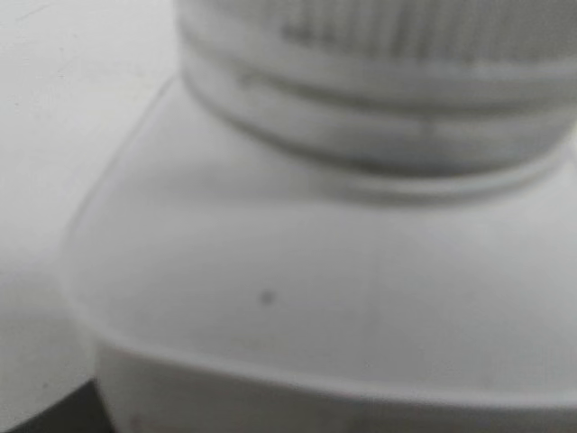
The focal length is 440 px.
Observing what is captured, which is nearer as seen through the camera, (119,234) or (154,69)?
(119,234)

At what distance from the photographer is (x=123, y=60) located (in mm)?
242

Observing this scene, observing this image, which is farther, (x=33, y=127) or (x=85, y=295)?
(x=33, y=127)

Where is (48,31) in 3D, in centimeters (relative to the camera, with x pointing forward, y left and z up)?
(26.1, 14.0, 9.9)

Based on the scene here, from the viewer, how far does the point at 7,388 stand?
0.11 m

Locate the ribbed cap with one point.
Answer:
[389, 32]

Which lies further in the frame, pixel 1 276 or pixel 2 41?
pixel 2 41

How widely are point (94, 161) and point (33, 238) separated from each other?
0.04 meters

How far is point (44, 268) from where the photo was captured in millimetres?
141

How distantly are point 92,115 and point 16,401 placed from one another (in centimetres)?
13.1

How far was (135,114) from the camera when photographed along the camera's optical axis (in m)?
0.21

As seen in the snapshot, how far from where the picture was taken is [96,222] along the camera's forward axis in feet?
0.52

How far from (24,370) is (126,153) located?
0.311 feet

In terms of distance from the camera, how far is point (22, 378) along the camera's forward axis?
4.50 inches

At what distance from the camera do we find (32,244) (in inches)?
5.80

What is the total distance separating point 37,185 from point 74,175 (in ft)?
0.04

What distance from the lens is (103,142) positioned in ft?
0.62

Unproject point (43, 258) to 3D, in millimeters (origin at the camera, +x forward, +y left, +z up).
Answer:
(143, 78, -18)
